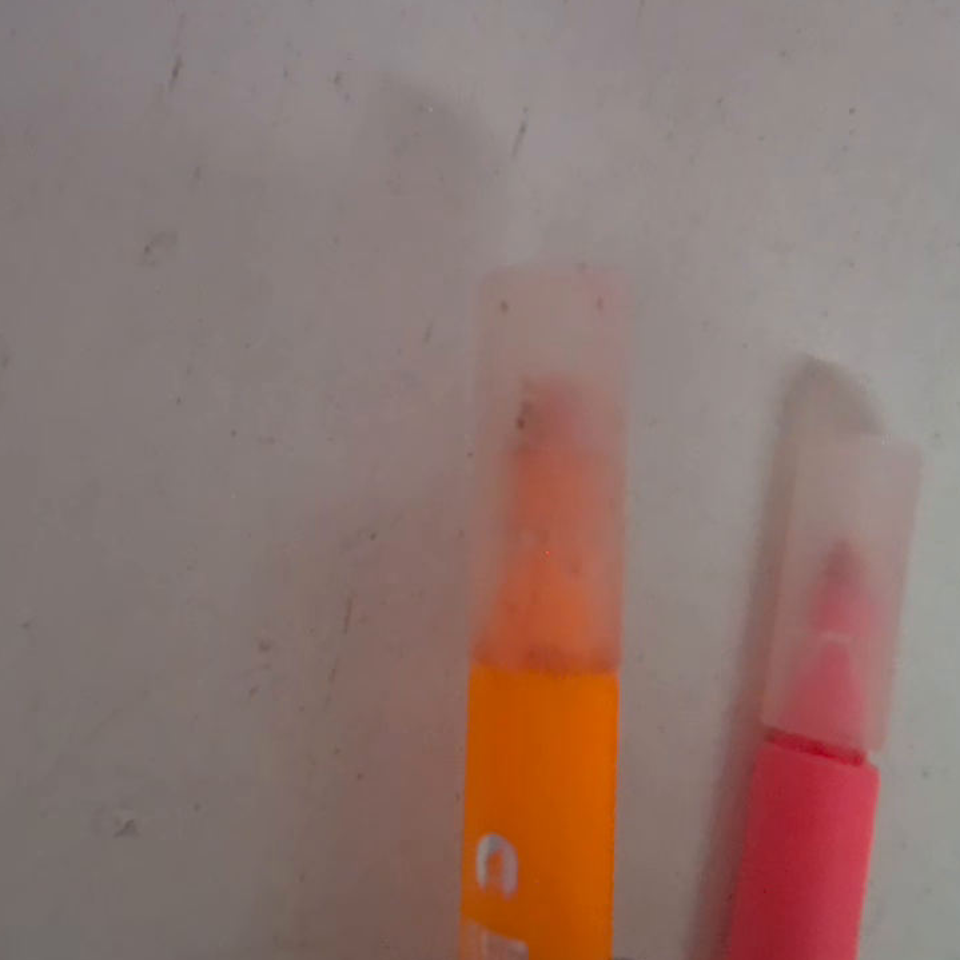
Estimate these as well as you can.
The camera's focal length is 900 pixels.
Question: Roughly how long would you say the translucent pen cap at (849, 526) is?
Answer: 4.0cm

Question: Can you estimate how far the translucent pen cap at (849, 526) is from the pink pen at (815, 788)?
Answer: 3.3cm

